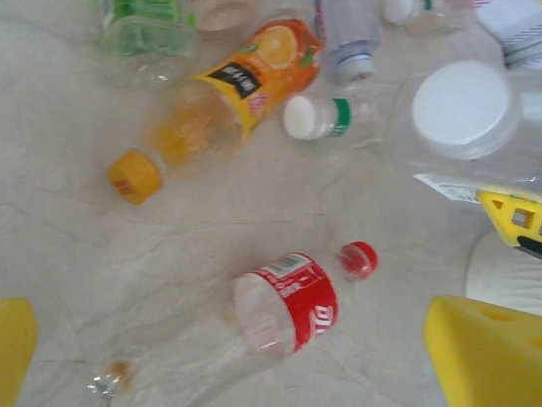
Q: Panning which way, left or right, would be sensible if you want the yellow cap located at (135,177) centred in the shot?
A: left
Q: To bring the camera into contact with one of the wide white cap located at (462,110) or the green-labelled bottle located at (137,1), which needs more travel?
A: the green-labelled bottle
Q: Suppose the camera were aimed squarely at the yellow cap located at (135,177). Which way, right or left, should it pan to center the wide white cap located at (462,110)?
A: right
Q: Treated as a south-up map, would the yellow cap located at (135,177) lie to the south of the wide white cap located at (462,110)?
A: no
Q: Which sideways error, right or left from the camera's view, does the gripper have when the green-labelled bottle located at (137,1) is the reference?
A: right
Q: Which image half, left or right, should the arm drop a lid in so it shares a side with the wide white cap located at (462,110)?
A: right
